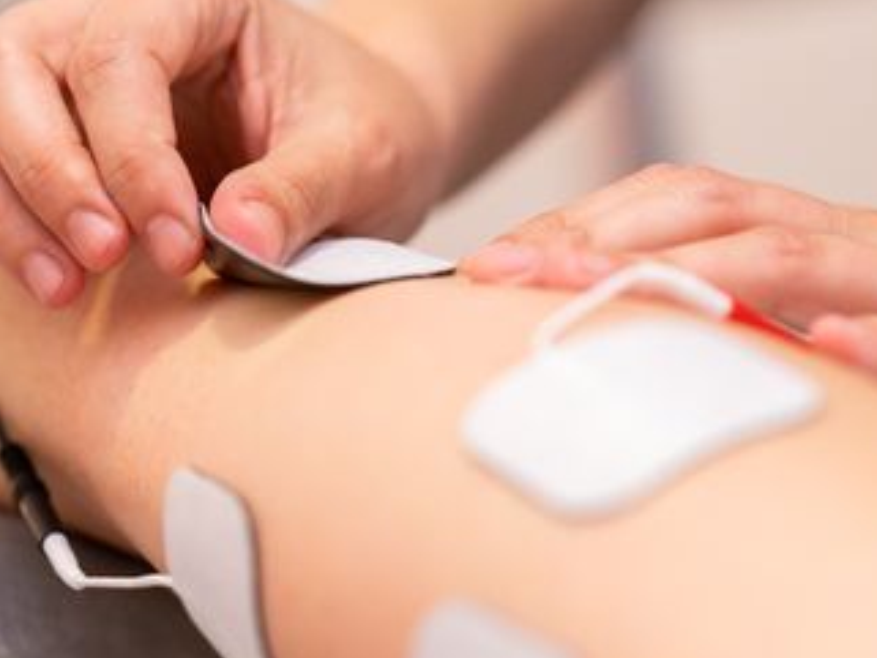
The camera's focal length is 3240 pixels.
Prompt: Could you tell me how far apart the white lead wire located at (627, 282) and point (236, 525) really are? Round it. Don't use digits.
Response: Three inches

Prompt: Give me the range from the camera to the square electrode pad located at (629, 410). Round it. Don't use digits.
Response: Twenty inches

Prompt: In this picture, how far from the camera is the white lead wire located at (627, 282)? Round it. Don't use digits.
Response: Twenty-one inches

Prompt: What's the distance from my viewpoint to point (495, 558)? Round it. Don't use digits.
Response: Nineteen inches

